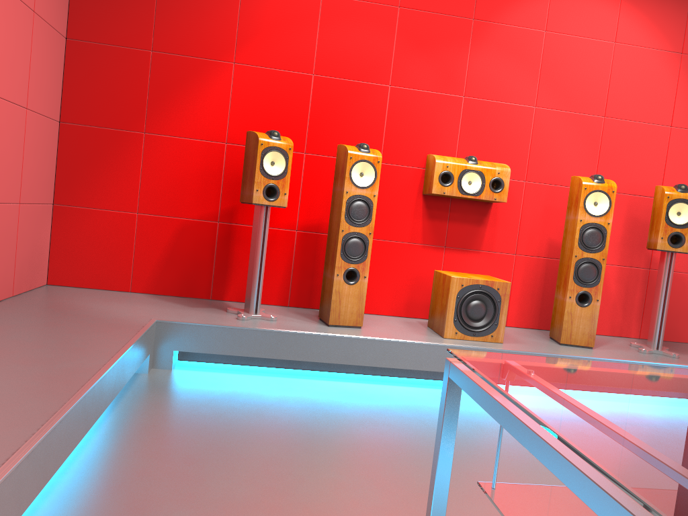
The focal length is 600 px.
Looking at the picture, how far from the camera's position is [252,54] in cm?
373

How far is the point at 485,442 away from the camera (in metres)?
2.51

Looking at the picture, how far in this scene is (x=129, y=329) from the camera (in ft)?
9.01

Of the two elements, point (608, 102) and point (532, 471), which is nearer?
point (532, 471)

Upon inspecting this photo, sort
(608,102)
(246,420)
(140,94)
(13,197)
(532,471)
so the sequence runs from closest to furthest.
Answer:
(532,471), (246,420), (13,197), (140,94), (608,102)

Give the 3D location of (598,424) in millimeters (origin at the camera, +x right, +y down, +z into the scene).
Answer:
(271, 178, 634)

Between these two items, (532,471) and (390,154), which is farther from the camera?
(390,154)

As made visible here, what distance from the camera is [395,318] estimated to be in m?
3.91

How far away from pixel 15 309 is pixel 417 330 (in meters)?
2.16

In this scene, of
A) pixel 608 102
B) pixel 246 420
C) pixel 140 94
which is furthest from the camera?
pixel 608 102

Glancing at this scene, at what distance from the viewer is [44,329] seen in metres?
2.57

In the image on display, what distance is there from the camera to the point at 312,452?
2203 mm

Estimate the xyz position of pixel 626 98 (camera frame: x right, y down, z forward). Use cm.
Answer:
(193, -109, 407)

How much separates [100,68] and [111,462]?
8.48 feet

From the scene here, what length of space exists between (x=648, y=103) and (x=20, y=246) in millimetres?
4070

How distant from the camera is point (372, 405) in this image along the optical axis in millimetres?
2841

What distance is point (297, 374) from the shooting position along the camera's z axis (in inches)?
127

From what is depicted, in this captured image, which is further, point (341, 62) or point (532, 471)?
point (341, 62)

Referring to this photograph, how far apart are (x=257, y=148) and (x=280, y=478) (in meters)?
1.84

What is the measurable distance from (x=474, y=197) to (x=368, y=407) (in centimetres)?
161

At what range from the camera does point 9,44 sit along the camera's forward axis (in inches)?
112

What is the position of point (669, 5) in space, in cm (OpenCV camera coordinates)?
(222, -172, 406)

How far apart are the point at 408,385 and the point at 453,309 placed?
510 millimetres
